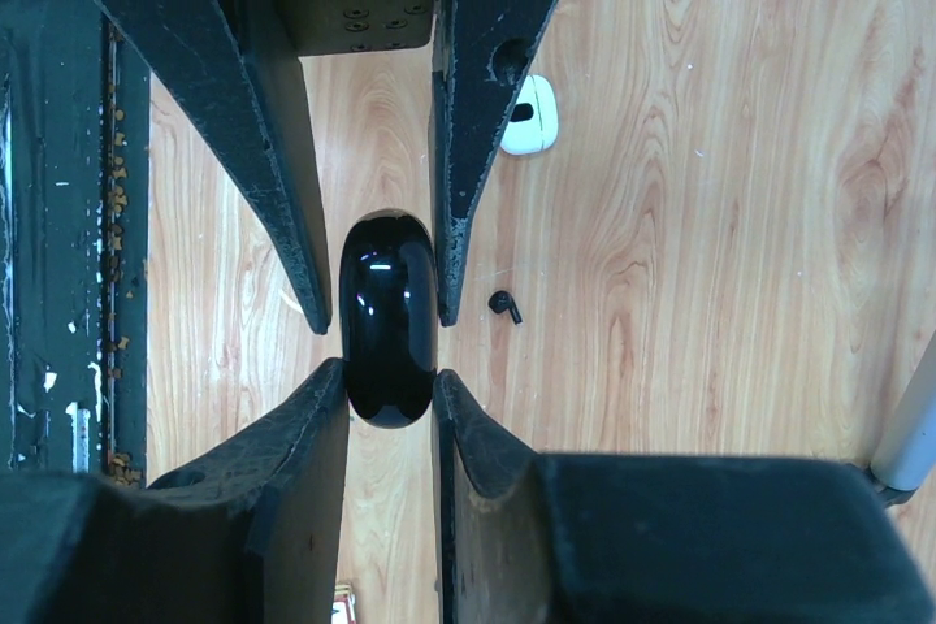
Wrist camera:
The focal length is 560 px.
Measured sideways from the fingers, the position of the grey microphone is 35 cm to the right.
Along the tool axis, the grey microphone sits beyond the tool tip by 10 cm.
